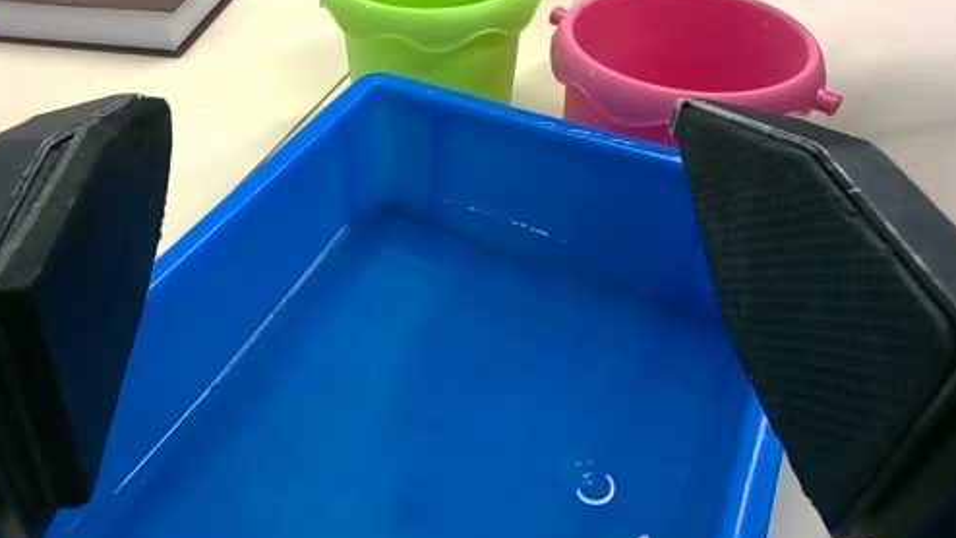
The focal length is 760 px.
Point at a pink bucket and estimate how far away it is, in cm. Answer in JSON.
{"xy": [637, 47], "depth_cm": 36.6}
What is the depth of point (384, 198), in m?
0.35
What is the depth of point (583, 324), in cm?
29.5
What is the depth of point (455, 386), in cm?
27.8
